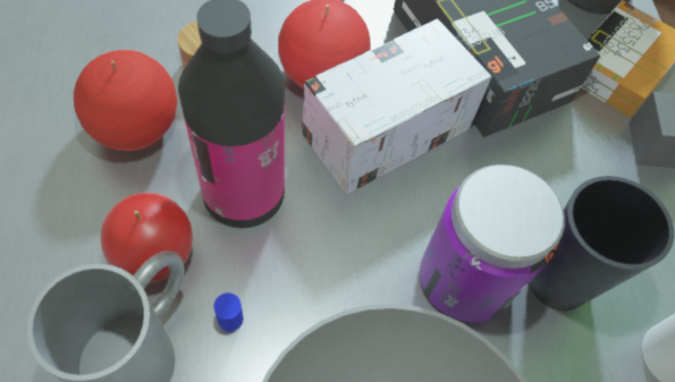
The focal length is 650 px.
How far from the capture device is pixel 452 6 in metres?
0.560

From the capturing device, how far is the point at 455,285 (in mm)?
442

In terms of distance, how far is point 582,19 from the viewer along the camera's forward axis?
65.0 cm

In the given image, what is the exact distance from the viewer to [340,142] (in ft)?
1.613

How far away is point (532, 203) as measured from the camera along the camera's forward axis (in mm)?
410

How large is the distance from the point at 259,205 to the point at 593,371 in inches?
10.65

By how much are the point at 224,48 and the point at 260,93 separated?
0.137 ft

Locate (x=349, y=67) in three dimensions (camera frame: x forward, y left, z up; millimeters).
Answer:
(508, -9, 96)

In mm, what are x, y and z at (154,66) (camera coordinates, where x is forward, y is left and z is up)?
(506, 144, 99)

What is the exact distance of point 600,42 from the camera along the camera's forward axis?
23.53 inches

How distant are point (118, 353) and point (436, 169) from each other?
0.955 ft

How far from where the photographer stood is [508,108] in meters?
0.546

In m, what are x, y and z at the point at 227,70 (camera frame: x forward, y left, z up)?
(0.373, 0.064, 0.070)

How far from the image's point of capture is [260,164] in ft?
1.444

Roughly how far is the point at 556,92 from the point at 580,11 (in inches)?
5.51

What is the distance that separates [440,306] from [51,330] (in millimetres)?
268

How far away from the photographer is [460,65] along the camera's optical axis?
0.516m
